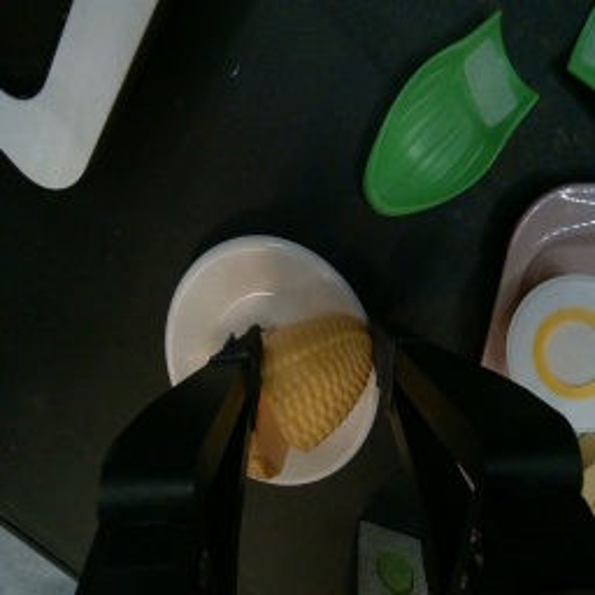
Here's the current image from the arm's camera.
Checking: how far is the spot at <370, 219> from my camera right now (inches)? Roughly 5.7 inches.
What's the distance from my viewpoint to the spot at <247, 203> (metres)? 0.152 metres or so.
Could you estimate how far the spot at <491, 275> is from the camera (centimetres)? Somewhere near 14.2 centimetres.
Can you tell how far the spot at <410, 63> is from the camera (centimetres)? The camera is 12.7 centimetres from the spot at <410, 63>.
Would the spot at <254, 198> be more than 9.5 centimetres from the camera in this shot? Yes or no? yes
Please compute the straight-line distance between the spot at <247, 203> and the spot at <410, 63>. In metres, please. About 0.073 metres, straight-line.
